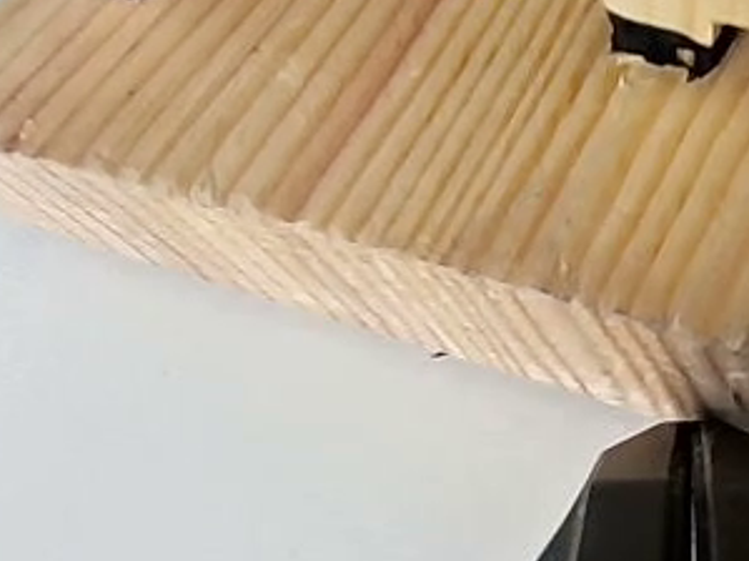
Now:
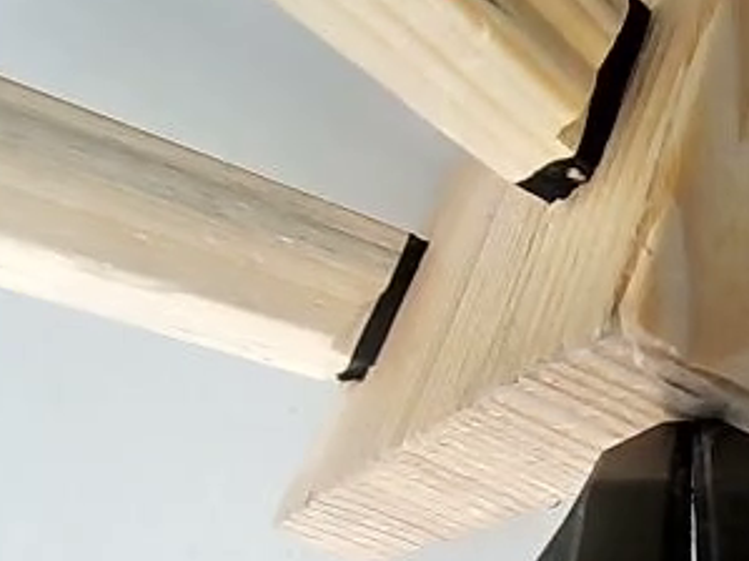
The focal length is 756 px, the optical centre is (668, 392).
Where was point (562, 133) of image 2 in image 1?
moved
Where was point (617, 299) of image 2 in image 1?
moved
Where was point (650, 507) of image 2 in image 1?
on the gripper
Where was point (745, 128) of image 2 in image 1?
moved
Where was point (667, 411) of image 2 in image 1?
moved
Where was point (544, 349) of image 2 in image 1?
moved
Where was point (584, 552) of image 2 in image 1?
on the gripper
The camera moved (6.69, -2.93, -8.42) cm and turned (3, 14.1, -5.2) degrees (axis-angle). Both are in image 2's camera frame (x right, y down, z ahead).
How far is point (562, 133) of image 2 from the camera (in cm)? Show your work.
In image 1: it moved, so can't triangulate
Depth by eye ≈ 9.5 cm
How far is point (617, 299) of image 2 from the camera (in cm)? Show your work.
In image 1: it moved, so can't triangulate
Depth by eye ≈ 7.9 cm
